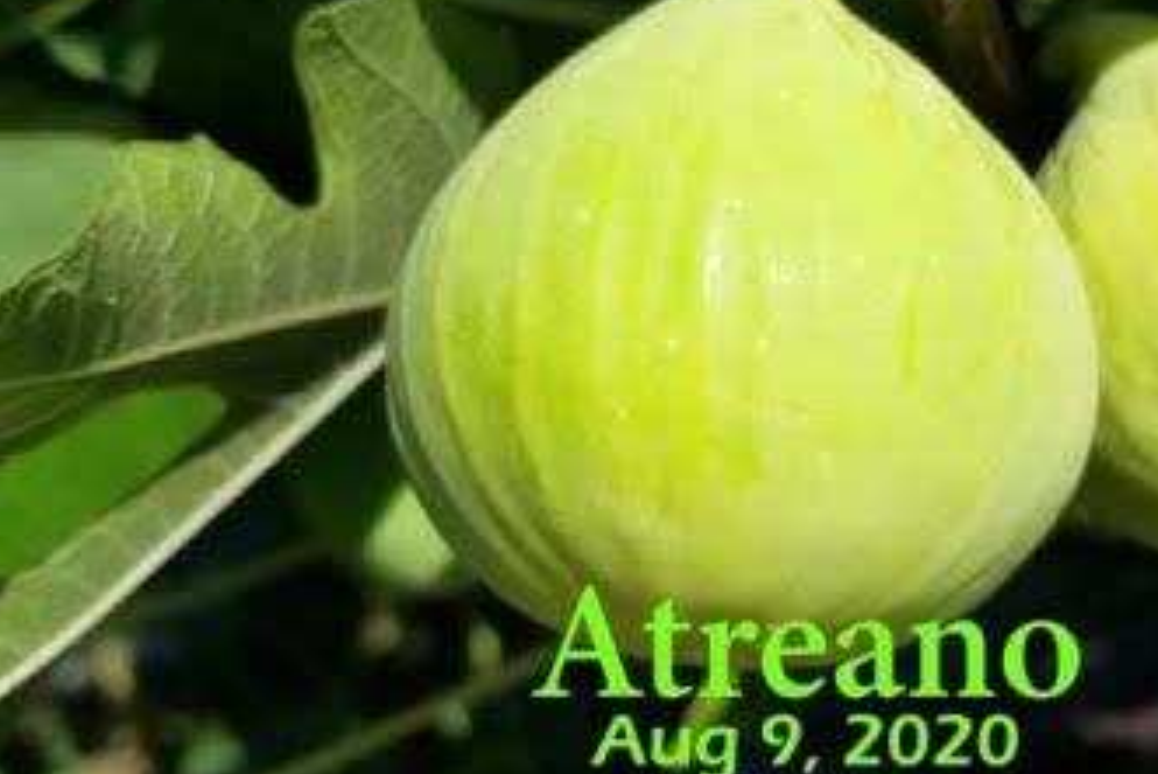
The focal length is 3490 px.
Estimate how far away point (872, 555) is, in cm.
25.0
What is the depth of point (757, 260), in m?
0.244
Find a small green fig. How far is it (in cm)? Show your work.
Pixel: (746, 323)
Endpoints: (390, 330), (1089, 309)
Size in the image = √((1089 − 390)² + (330 − 309)²) = 699 px
Real size ≈ 5.0 cm
Depth = focal length × real size / size in the image = 3490 × 5.0 / 699 = 25.0 cm
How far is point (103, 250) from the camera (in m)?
0.269
